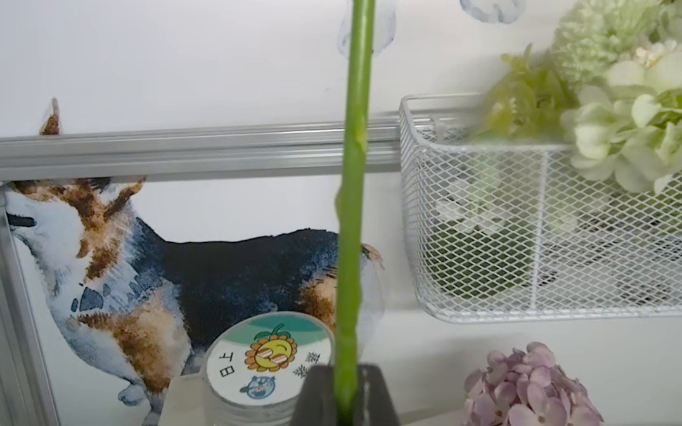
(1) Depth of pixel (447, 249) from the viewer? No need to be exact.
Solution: 275 millimeters
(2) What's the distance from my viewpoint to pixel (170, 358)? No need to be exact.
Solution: 461 millimeters
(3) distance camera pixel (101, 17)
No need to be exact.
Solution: 342 millimeters
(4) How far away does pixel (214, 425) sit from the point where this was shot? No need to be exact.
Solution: 255 millimeters
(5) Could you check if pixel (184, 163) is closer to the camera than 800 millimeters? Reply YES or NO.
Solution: YES
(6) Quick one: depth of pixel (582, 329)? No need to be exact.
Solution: 425 millimeters
